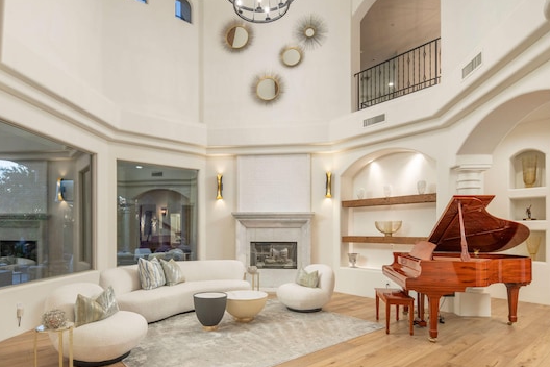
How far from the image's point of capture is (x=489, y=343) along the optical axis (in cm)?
452

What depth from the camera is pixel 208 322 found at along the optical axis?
187 inches

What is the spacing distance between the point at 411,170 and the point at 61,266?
6177mm

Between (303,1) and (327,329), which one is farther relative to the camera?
(303,1)

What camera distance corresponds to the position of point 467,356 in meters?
4.09

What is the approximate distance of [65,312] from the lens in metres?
3.49

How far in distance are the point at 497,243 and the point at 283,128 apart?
14.3 feet

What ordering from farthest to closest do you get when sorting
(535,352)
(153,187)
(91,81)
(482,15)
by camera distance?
(153,187) > (91,81) > (482,15) > (535,352)

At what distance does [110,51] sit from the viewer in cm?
687

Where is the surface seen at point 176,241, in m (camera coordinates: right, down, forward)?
(-2.04, 1.20, 7.80)

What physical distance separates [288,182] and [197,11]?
4253mm

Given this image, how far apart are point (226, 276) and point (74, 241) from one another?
2550 mm

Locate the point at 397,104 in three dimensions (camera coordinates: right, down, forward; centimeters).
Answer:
(211, -136, 679)

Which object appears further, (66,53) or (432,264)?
(66,53)

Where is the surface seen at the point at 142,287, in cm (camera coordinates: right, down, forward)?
(-199, 155, 562)

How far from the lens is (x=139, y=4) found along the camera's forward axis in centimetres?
741

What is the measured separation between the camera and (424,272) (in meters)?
4.48

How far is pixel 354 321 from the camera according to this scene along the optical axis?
17.4ft

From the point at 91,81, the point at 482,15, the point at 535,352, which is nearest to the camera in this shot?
the point at 535,352

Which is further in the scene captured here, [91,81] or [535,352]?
[91,81]

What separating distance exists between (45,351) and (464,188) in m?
5.93

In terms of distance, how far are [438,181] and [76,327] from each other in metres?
5.50

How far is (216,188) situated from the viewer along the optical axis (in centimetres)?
820
